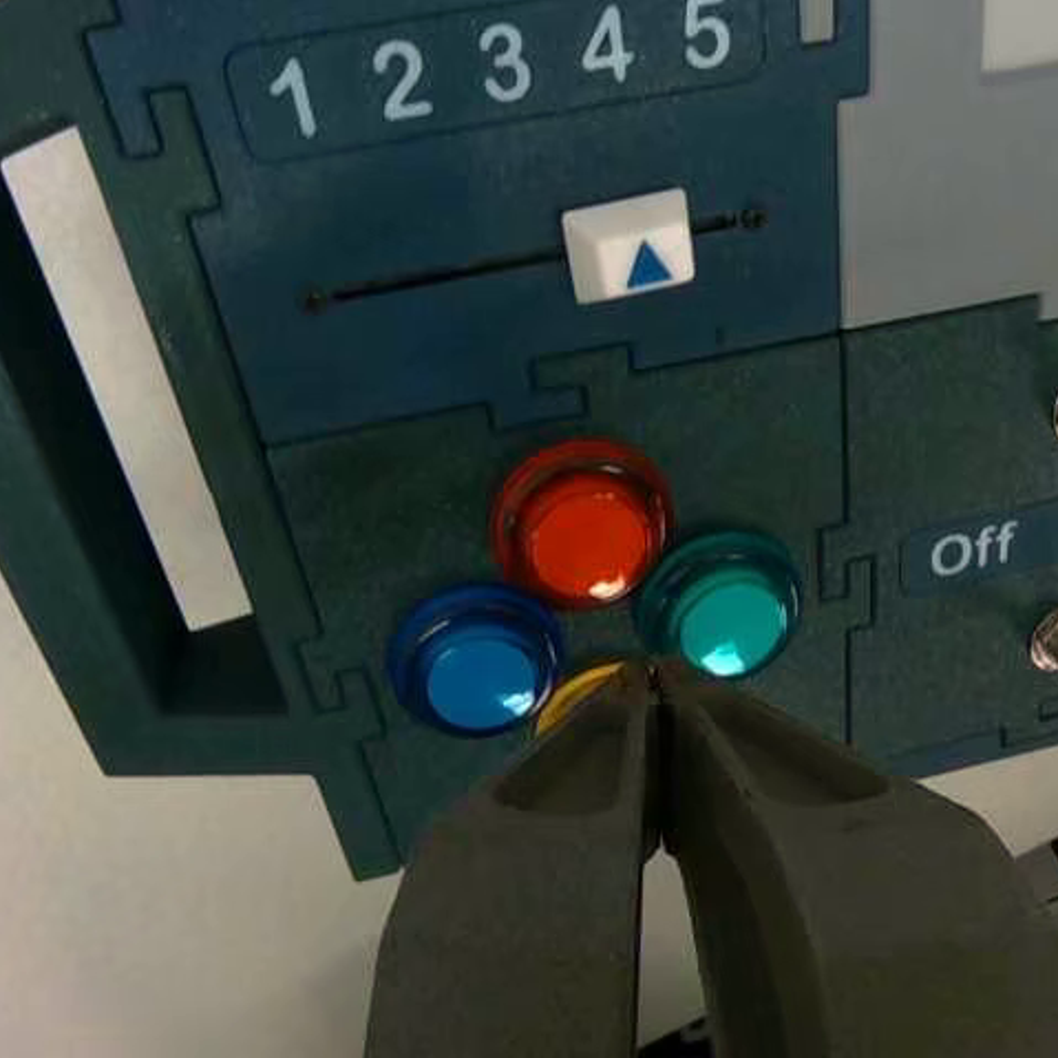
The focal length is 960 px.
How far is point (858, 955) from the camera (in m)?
0.069
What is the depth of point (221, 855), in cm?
29.9
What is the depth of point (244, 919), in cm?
31.3
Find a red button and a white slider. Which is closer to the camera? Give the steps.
Red button: pixel (584, 522), depth ≈ 16.1 cm
White slider: pixel (630, 246), depth ≈ 13.5 cm
Compare the depths: 13.5 < 16.1
Closer to the camera: white slider
